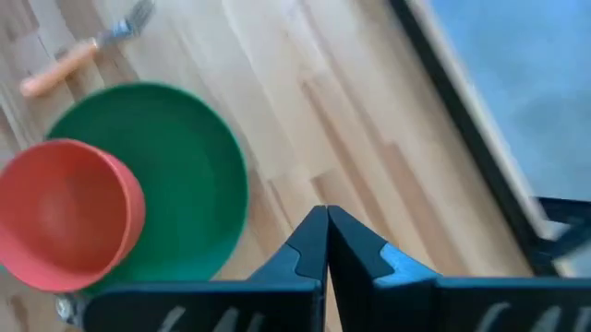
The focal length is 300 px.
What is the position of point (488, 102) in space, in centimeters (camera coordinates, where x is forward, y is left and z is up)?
(130.5, -82.0, 28.1)

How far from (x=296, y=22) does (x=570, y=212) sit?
1.330 ft

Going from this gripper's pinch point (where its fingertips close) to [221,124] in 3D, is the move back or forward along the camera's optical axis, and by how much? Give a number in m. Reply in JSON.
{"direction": "forward", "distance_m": 0.254}

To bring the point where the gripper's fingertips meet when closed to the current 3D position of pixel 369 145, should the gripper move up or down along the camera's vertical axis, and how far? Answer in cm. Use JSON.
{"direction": "up", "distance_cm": 4.6}

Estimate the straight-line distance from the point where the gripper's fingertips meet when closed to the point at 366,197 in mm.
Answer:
275

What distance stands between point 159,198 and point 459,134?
0.384 metres

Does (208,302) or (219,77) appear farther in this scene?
(219,77)

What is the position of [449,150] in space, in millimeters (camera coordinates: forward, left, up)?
(375, -185, 20)

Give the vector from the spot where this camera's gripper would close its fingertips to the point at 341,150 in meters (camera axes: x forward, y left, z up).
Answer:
(0.268, -0.039, 0.039)

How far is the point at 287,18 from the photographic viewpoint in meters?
0.387

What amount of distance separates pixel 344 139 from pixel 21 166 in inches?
14.18

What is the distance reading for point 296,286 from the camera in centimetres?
3.6

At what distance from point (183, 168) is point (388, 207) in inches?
10.24

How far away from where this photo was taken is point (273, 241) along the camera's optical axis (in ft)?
1.219

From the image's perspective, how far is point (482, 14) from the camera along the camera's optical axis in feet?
4.364

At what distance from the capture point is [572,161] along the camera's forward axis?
128.6 centimetres

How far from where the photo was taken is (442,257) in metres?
0.369

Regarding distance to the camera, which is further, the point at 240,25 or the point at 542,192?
the point at 542,192

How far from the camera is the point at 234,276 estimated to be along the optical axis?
369 mm

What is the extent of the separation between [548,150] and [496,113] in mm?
272

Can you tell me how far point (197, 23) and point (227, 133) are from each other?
15.5 centimetres

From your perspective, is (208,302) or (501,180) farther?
(501,180)

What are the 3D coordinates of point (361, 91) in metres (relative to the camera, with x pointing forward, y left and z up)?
(0.380, -0.076, 0.095)

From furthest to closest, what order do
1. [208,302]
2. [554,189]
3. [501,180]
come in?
[554,189] > [501,180] > [208,302]

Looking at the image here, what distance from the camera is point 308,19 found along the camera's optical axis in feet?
1.268

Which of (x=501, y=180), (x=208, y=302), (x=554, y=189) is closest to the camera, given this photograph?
(x=208, y=302)

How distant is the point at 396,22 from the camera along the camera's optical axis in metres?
0.383
